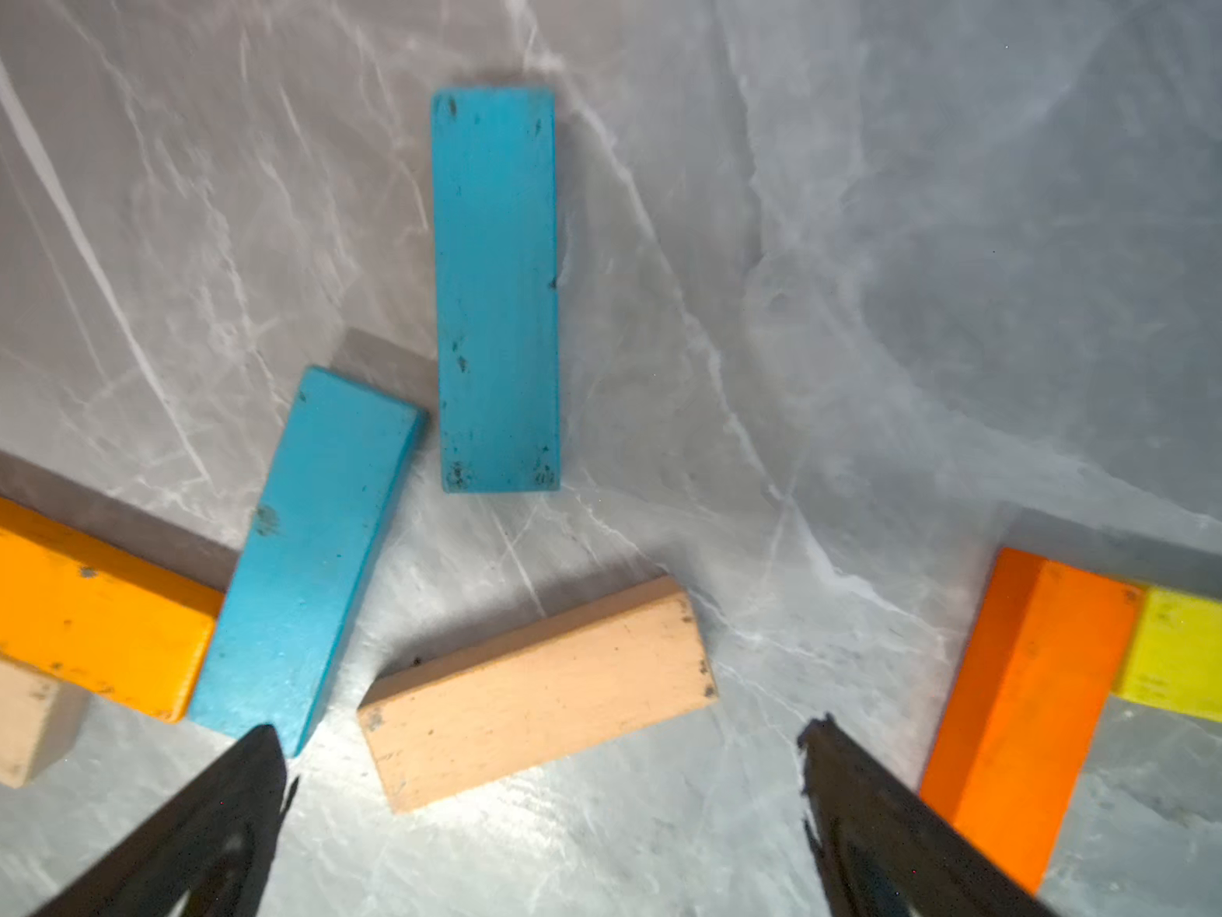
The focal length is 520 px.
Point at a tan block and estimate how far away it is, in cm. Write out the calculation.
Pixel: (539, 694)
Edges: (371, 752), (700, 634)
Apparent size = √((700 - 371)² + (752 - 634)²) = 350 px
Physical size ≈ 9.1 cm
Distance from the camera = focal length × physical size / apparent size = 520 × 9.1 / 350 = 13.5 cm
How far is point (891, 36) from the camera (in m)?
0.142
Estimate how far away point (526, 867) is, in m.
0.155
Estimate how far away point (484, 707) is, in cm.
13.7
